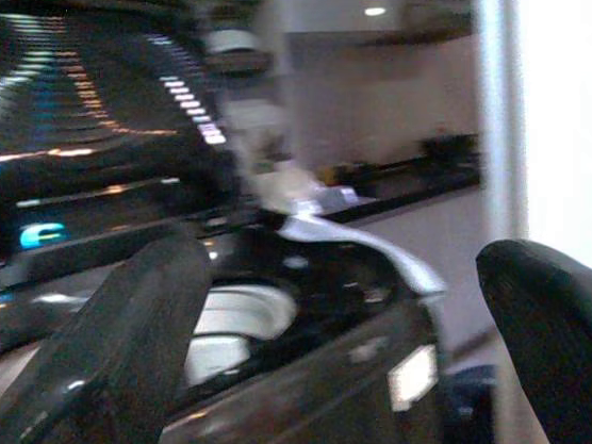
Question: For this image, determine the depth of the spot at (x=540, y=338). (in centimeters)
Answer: Maybe 7.7 cm.

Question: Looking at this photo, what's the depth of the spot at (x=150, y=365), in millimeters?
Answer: Somewhere near 71 mm.

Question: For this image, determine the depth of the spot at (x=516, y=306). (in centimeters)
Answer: About 8.6 cm from the camera.

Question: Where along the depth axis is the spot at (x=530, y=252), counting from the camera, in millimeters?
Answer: It's roughly 84 mm from the lens.

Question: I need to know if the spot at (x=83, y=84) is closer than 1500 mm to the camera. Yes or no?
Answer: yes

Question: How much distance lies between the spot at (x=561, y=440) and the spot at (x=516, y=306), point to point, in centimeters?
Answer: approx 2.4 cm

